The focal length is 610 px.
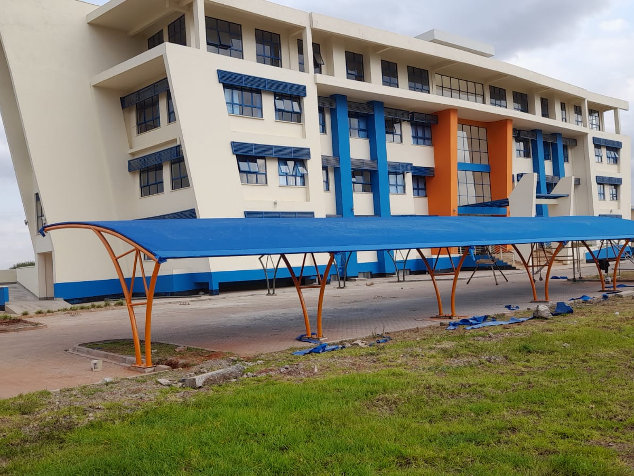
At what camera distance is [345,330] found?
52.5ft

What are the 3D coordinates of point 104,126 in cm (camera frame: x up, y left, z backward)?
(621, 1187, -3339)

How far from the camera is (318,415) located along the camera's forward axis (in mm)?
7102

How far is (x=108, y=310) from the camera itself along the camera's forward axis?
87.4 feet

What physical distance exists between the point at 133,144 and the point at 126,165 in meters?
1.29

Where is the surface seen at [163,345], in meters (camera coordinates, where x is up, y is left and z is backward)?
(-2.59, 3.72, -14.54)

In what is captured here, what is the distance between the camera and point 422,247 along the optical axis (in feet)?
54.1

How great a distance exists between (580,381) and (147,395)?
20.4 feet

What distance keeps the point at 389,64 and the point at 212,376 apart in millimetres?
35902

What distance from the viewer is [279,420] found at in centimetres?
694

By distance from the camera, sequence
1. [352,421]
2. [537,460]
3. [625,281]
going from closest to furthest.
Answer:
1. [537,460]
2. [352,421]
3. [625,281]

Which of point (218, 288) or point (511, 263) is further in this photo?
point (511, 263)

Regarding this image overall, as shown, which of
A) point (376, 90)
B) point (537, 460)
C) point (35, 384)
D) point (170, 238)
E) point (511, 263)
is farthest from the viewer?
point (511, 263)

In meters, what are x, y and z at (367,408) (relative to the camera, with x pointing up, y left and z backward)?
(-2.11, -0.63, -7.57)

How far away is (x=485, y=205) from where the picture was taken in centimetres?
4506

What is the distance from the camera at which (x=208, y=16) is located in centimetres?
3258

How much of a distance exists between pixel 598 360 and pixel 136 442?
7.42 metres

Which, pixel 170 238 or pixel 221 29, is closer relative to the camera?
pixel 170 238

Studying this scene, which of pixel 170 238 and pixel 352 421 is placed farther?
pixel 170 238

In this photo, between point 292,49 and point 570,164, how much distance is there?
32.5 metres

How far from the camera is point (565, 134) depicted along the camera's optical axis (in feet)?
182

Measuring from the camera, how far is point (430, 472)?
17.4 ft

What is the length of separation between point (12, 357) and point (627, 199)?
60800mm
